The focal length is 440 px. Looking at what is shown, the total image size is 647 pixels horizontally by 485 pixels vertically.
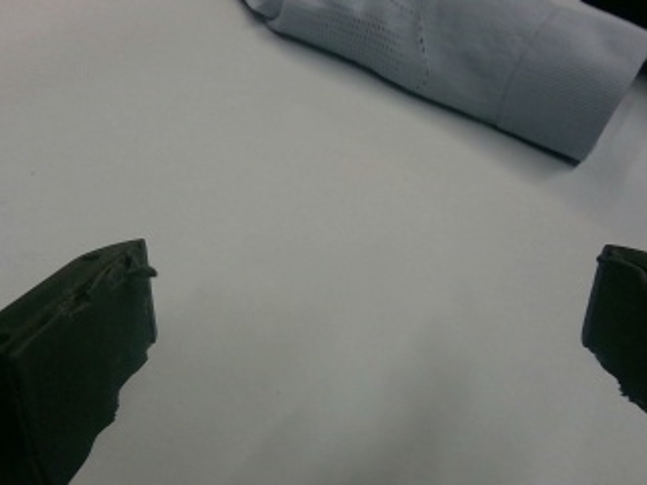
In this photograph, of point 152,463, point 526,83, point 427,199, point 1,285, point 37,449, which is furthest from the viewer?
point 526,83

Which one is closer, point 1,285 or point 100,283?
point 100,283

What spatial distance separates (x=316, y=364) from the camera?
153 mm

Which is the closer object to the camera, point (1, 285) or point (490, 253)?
point (1, 285)

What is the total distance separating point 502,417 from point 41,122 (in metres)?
0.249

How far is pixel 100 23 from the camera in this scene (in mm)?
300

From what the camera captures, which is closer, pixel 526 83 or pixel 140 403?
pixel 140 403

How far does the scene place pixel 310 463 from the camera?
13.1 cm

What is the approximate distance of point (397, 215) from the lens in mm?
210

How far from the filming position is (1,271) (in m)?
0.162

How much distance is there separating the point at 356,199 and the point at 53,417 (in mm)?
167

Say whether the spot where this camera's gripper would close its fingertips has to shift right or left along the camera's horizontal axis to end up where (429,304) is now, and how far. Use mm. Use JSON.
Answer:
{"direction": "right", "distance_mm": 32}

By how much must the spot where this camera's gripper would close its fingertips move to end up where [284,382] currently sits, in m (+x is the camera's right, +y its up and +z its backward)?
(-0.024, -0.040, -0.034)

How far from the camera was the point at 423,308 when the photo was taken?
17.5 centimetres

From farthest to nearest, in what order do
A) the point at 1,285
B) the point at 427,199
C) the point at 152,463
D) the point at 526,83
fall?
the point at 526,83
the point at 427,199
the point at 1,285
the point at 152,463

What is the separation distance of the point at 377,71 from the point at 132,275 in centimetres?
25.4

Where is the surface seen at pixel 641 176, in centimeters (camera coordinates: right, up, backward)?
(19.0, 3.9, -25.8)

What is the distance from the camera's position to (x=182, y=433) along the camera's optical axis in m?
0.133

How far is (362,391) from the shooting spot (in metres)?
0.149

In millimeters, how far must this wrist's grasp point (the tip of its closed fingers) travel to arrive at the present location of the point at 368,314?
61

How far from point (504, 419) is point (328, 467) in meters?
0.063

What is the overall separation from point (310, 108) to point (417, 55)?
7.6 centimetres

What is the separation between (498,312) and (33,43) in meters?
0.309

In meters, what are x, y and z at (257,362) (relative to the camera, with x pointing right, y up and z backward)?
(-0.023, -0.041, -0.152)

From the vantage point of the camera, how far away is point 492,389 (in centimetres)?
15.5

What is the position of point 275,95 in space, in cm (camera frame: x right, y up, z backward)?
(-2.9, 8.9, -26.5)

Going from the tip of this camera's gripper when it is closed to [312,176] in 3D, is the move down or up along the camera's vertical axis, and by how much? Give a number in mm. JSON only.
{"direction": "up", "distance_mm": 40}
